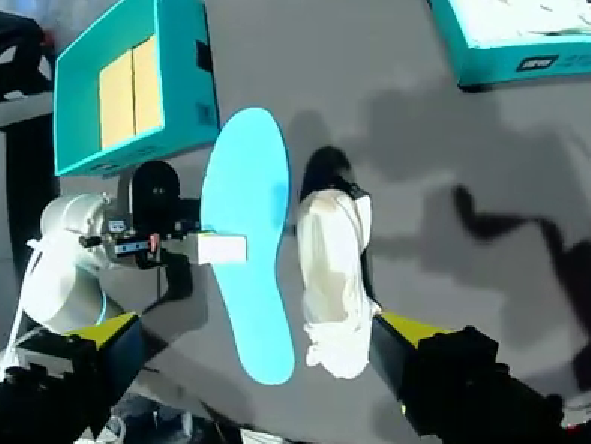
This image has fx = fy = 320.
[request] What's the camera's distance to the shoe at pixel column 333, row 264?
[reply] Roughly 37.2 centimeters.
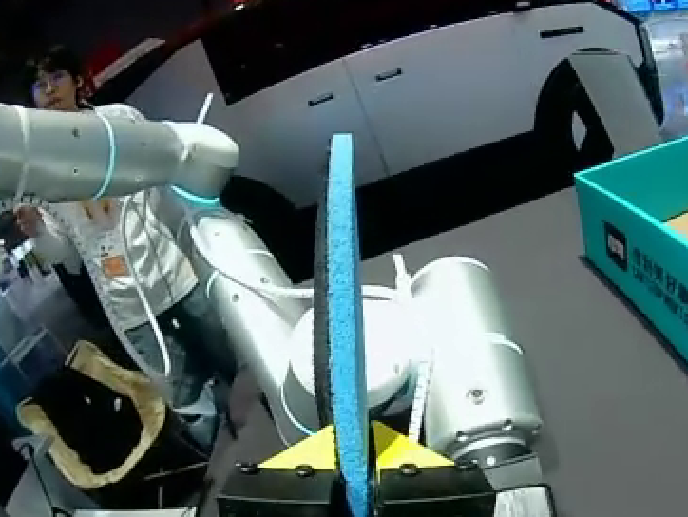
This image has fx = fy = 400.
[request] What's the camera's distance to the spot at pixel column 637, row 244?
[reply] Roughly 37.6 centimeters.
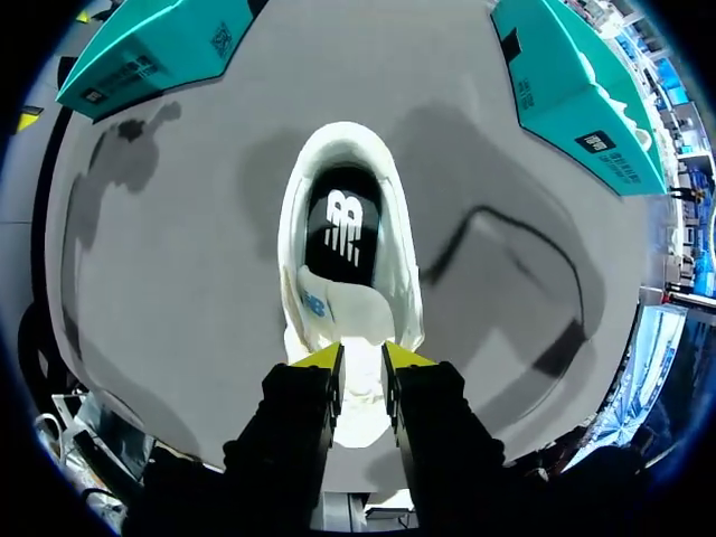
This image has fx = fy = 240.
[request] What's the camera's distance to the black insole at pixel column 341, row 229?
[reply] Roughly 18.6 centimeters.
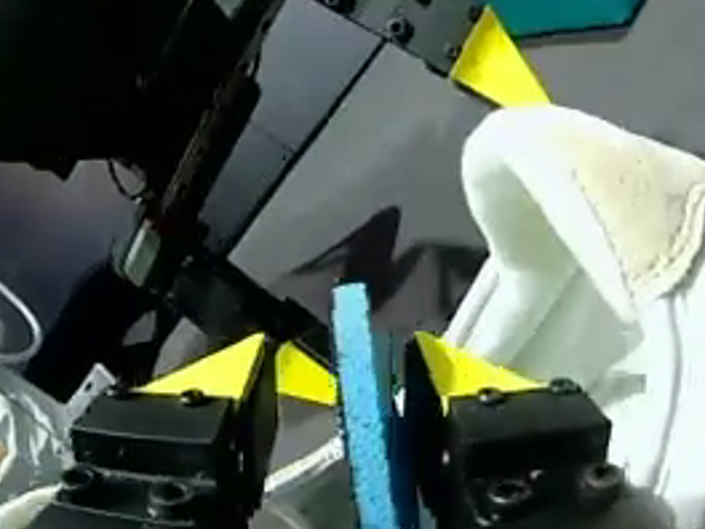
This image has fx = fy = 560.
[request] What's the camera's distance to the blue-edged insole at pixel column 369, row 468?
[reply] Roughly 9.1 centimeters.
